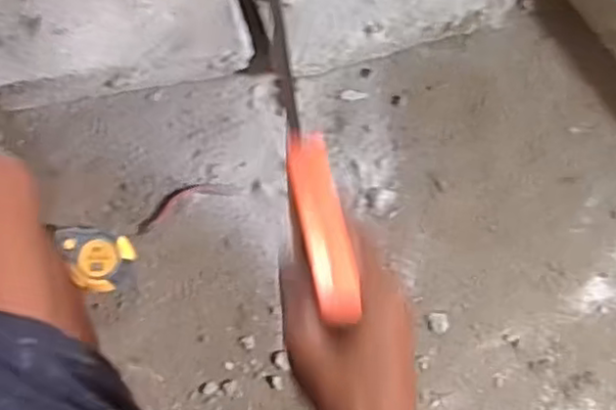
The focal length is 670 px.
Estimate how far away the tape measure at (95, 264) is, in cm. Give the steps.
Endpoints: (60, 252), (137, 253)
Physical span: about 7.9 cm
Span in the image = sqrt((137 - 60)^2 + (253 - 252)^2) = 77 px
Distance from the camera = focal length * physical span / span in the image = 670 * 7.9 / 77 = 68.7 cm
